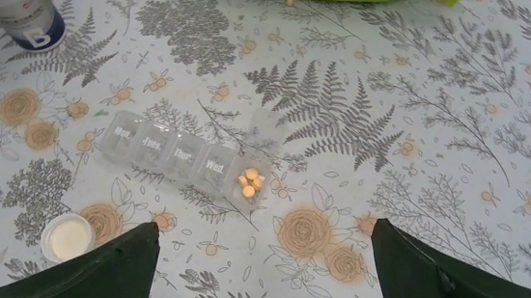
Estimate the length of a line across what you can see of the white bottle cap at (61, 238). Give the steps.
Physical span ≈ 4.4 cm
Endpoints: (40, 246), (92, 227)
Apparent span = sqrt((92 - 40)^2 + (246 - 227)^2) = 55 px
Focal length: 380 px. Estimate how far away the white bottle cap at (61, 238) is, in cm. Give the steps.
Distance from the camera = focal length * physical span / apparent span = 380 * 4.4 / 55 = 30.4 cm
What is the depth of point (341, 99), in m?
0.36
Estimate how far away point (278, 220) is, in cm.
31.6
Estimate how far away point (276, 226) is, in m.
0.31
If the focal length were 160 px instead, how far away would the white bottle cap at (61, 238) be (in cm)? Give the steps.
Distance from the camera = focal length * physical span / apparent span = 160 * 4.4 / 55 = 12.8 cm
